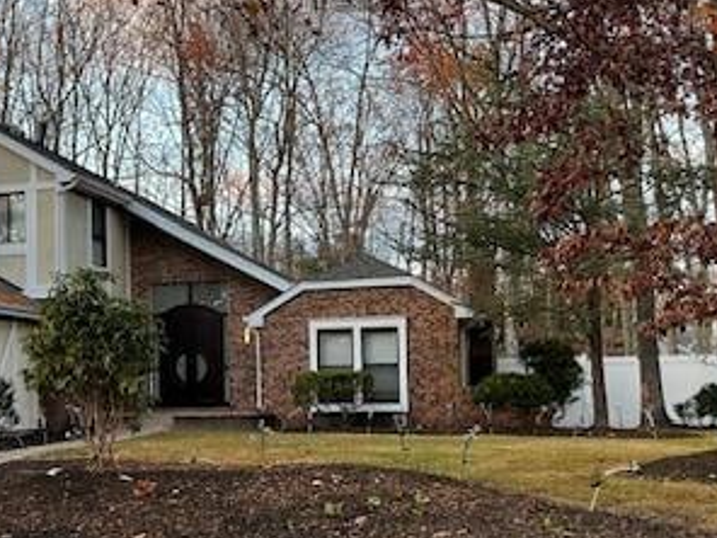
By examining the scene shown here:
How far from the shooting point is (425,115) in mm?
29745

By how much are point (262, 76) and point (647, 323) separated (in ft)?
42.9

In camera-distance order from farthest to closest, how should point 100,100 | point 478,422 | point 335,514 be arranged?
point 100,100, point 478,422, point 335,514

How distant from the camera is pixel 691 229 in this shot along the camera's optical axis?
34.8 feet

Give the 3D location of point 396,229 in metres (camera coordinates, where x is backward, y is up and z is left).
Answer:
(-33.20, 1.18, -1.07)

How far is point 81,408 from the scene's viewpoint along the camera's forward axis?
1001 cm

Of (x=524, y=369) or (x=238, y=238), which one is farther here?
(x=238, y=238)

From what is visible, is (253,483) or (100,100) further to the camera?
(100,100)

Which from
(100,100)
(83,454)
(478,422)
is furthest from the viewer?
(100,100)

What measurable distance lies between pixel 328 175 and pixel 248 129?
2.91 m

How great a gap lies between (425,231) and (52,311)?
53.8 ft

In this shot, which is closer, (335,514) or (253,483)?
(335,514)

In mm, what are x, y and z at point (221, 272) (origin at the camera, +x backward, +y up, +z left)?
(-21962, -72, 2790)

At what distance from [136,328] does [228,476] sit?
1.88 meters

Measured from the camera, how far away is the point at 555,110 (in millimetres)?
5216

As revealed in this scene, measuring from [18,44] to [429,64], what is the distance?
2500 cm

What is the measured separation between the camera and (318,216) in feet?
106

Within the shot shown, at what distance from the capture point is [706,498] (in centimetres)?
906

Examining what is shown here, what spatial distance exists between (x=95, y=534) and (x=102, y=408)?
10.8 ft

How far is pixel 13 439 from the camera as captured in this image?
56.2 feet

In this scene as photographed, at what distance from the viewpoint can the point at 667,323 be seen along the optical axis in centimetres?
1242

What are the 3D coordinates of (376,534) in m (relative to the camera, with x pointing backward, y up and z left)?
(-6.57, -1.60, -0.11)

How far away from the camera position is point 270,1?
6254mm
